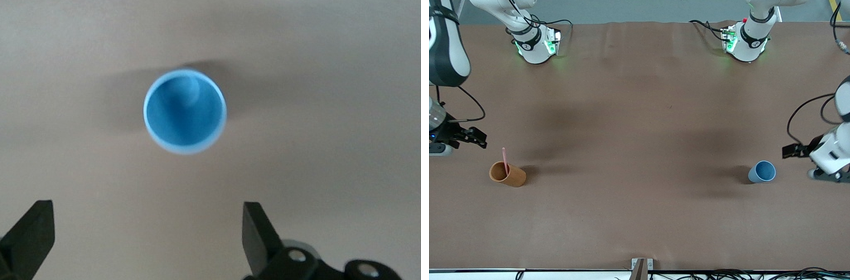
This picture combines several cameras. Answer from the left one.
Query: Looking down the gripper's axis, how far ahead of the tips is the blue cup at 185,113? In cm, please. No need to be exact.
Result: 24 cm
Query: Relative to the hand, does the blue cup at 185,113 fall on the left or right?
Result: Right
